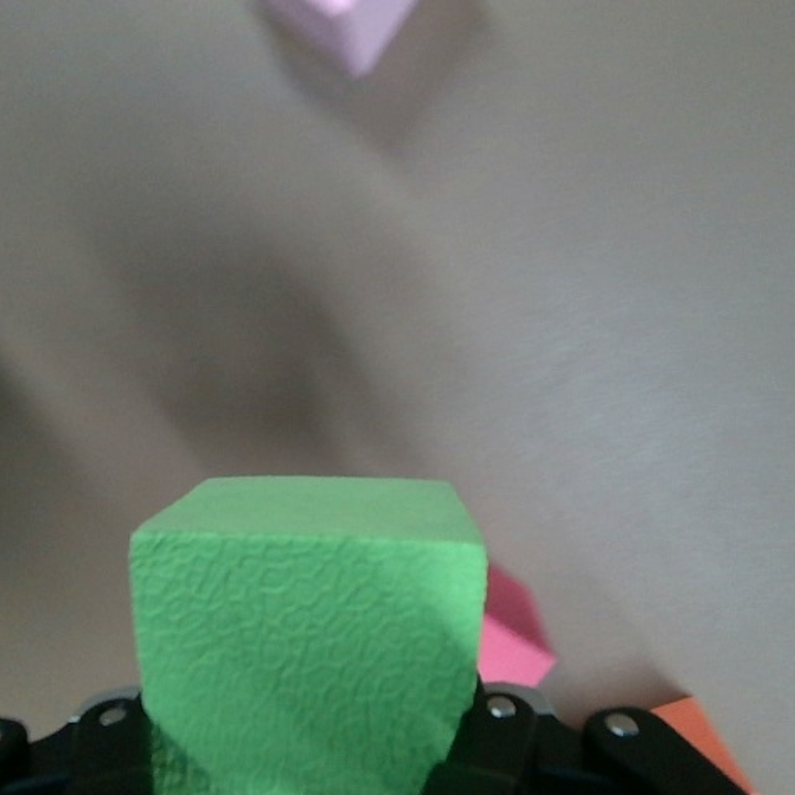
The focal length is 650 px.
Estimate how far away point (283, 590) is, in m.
0.104
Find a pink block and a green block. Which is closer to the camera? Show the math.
Pink block: pixel (352, 32), depth ≈ 24.1 cm
Green block: pixel (307, 607), depth ≈ 10.4 cm
Compare the depths: 10.4 < 24.1
Answer: green block
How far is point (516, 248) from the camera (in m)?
0.265
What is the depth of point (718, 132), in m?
0.250
